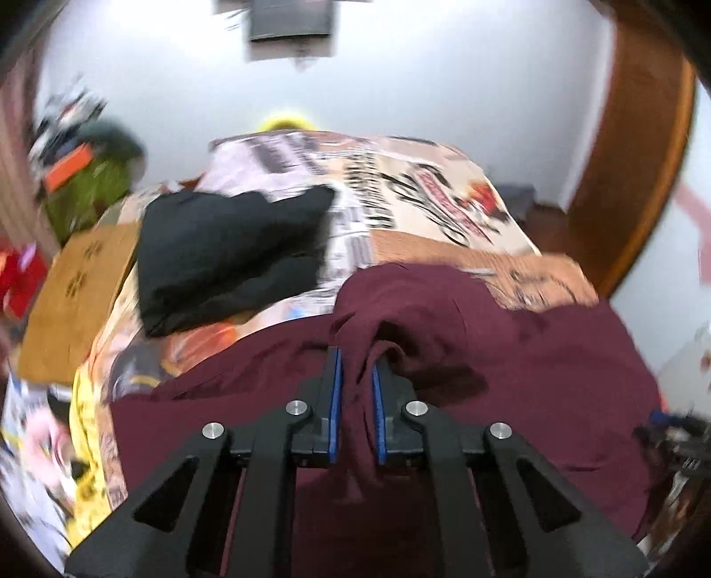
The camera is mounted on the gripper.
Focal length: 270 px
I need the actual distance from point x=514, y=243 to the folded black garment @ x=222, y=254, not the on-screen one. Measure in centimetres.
57.2 cm
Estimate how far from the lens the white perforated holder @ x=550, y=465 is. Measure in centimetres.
I can't spot any white perforated holder.
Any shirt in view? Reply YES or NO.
YES
